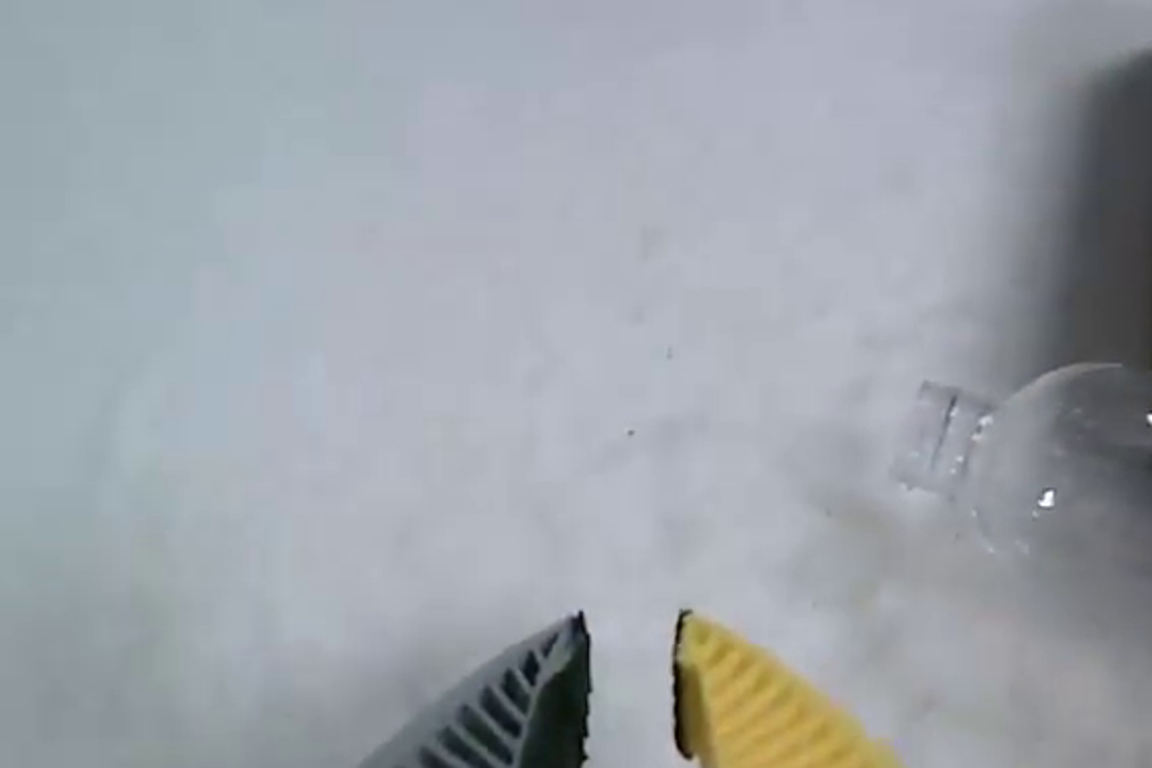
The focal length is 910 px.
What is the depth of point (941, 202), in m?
0.226
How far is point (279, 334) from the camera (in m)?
0.206
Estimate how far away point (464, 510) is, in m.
0.180
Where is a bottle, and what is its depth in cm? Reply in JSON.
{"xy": [1108, 470], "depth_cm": 17.4}
